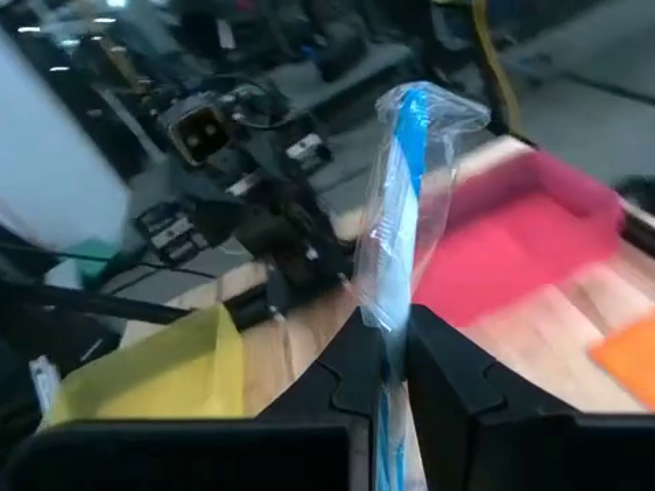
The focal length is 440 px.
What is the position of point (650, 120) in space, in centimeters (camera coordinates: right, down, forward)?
(163.9, -63.5, 212.5)

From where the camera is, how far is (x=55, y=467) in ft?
0.12

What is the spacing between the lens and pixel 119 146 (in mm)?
3529

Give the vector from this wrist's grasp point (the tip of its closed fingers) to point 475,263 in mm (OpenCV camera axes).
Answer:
(167, 4, 429)

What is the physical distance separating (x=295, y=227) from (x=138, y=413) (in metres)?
0.32

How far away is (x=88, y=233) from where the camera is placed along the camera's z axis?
3625 mm

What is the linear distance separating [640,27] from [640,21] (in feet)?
0.42

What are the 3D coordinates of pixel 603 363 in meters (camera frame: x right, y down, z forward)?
(0.241, 0.103, 0.368)

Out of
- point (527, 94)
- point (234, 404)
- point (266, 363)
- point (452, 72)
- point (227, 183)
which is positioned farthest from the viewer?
point (452, 72)

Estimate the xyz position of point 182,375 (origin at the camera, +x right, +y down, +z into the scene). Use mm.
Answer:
(-196, 177, 611)

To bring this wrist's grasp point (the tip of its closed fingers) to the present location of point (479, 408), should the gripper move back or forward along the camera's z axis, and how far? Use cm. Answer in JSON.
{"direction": "back", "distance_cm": 5.0}

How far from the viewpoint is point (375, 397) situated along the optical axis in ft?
0.22

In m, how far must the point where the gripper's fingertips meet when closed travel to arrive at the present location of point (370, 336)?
0.03

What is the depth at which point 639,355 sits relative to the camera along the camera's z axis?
35.8 centimetres

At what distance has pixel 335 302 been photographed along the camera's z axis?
2.000ft

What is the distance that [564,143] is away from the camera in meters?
2.31

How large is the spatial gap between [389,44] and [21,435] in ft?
3.47

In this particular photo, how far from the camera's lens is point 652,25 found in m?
2.99

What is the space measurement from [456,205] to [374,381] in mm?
564

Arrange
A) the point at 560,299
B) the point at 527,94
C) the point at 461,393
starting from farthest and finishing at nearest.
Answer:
the point at 527,94, the point at 560,299, the point at 461,393

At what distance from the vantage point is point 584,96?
261.0 cm

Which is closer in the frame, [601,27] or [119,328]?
[119,328]

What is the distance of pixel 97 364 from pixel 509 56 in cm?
379.1

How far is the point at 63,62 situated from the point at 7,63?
32.5 cm

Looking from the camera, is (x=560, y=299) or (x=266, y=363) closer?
(x=560, y=299)

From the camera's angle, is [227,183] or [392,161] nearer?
[392,161]

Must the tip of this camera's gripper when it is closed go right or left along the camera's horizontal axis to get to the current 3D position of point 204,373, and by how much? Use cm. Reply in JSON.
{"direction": "left", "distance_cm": 18.0}
